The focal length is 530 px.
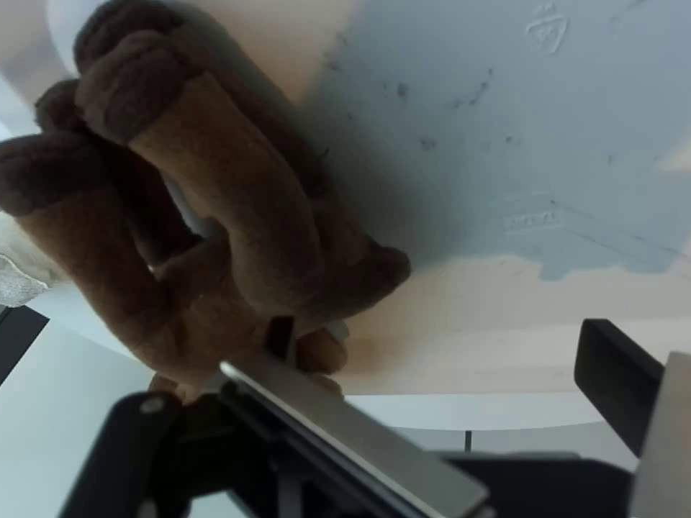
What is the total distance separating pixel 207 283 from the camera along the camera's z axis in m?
0.19

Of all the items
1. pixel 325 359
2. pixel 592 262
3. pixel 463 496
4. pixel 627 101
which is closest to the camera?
pixel 463 496

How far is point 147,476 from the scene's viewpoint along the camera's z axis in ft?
0.27

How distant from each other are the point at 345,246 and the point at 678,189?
106 millimetres

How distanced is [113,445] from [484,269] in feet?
0.51

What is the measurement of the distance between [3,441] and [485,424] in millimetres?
1011

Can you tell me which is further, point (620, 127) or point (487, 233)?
point (487, 233)

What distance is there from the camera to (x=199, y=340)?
0.19 meters

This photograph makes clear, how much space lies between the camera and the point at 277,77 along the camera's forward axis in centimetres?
16.9

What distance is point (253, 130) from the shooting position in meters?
0.14

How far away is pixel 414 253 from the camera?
0.697 ft

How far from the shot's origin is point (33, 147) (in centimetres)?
15.5

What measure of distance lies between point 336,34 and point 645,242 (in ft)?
0.41

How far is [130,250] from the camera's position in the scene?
179 millimetres

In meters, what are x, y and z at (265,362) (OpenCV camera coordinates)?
(-0.019, 0.024, 0.123)

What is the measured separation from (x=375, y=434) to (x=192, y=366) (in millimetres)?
126

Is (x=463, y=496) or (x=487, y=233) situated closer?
(x=463, y=496)

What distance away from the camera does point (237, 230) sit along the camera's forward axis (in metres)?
0.15

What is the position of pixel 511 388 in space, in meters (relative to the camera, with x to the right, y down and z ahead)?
(0.083, 0.065, 0.266)

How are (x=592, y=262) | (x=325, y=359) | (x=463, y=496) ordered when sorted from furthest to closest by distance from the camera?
(x=325, y=359) > (x=592, y=262) > (x=463, y=496)

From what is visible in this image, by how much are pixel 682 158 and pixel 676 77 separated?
2.7 centimetres

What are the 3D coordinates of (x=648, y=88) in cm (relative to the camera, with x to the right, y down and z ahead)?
(8.4, -4.7, 14.7)
